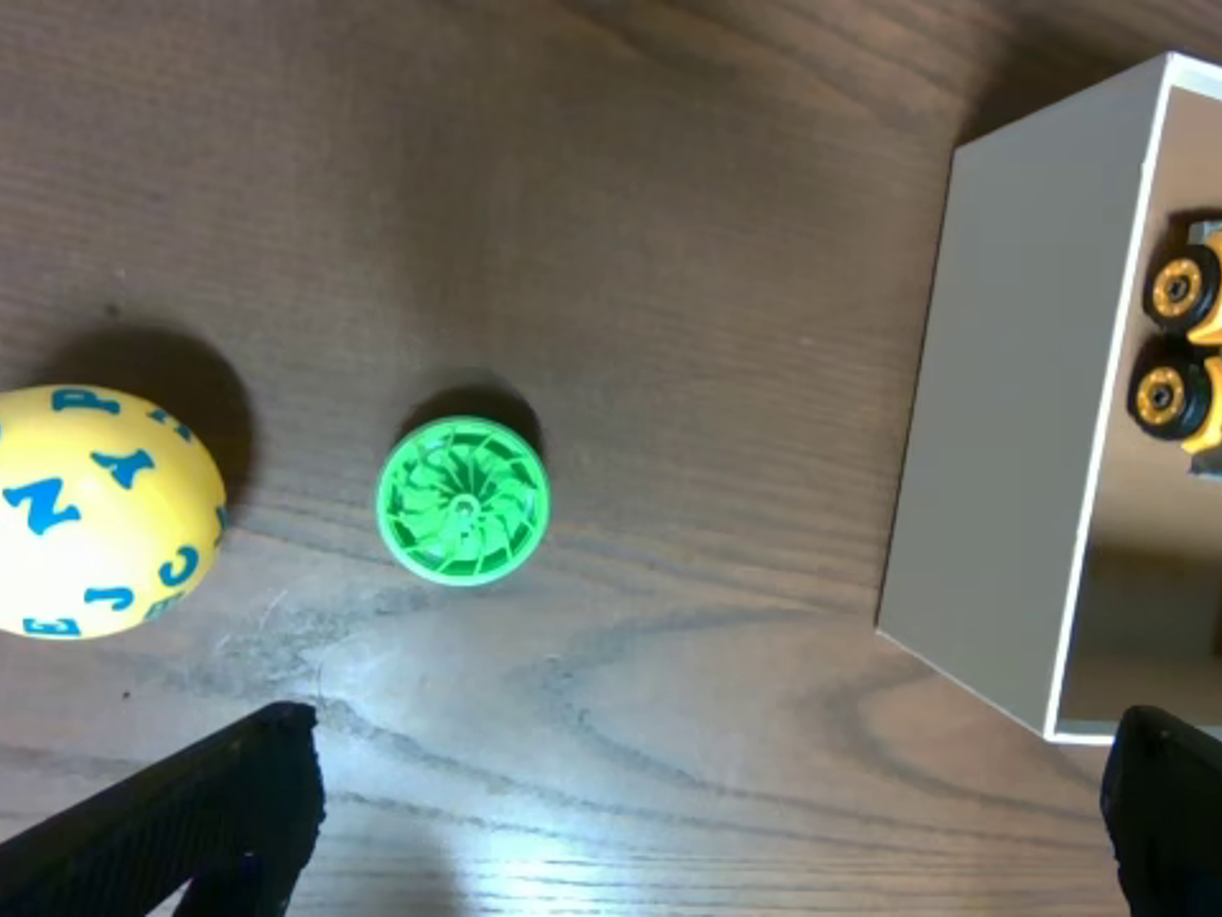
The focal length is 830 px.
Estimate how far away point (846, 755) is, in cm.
32.3
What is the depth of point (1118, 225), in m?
0.221
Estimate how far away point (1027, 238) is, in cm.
26.1
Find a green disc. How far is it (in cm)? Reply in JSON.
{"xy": [459, 500], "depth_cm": 24.9}
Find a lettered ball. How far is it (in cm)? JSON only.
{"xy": [64, 492], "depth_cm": 18.9}
